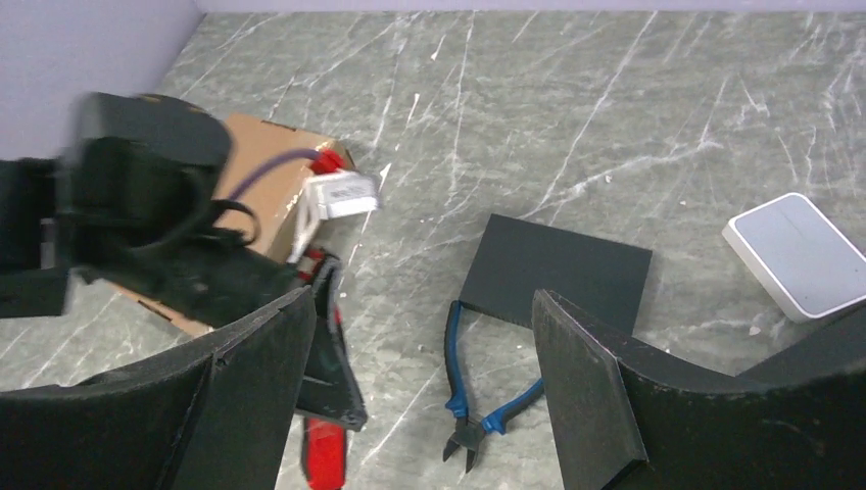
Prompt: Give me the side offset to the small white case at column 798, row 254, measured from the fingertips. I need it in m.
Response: right: 0.310

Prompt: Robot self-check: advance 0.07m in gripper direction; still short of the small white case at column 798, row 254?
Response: Yes.

